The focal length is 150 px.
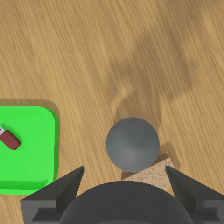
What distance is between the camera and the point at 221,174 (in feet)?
0.73

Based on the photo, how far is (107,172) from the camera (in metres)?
0.24

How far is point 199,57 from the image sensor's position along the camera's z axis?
23.1 cm

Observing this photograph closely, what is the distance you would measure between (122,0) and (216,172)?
318 millimetres

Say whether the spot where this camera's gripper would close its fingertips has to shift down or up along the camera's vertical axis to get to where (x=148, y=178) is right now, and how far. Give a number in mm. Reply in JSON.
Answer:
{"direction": "down", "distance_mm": 38}

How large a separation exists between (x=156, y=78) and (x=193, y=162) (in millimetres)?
146

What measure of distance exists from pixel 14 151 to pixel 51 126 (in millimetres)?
77

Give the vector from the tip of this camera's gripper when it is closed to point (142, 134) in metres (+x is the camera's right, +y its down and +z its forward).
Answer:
(0.022, -0.031, 0.021)

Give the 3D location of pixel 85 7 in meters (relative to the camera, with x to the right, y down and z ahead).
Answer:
(-0.044, -0.174, 0.249)

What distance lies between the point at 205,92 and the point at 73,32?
0.780ft

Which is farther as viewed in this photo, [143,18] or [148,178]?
[143,18]

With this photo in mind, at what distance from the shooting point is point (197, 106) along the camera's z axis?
9.00 inches

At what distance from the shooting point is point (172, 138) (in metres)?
0.23

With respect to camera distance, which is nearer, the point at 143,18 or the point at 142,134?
the point at 142,134

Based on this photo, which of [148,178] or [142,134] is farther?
[148,178]

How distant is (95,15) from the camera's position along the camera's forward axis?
9.72 inches

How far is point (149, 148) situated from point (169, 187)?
86 millimetres

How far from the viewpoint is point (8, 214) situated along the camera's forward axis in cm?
24.8

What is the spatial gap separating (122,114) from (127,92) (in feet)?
0.12

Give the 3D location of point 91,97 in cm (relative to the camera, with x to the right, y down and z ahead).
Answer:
(-3.2, -2.4, 24.3)

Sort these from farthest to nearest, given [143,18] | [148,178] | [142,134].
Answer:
[143,18] → [148,178] → [142,134]

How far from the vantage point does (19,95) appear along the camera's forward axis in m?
0.25

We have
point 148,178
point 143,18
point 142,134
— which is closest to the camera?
point 142,134

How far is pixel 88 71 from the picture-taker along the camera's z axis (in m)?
0.24

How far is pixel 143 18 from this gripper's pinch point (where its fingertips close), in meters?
0.23

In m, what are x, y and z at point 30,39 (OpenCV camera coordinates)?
(-0.133, -0.120, 0.254)
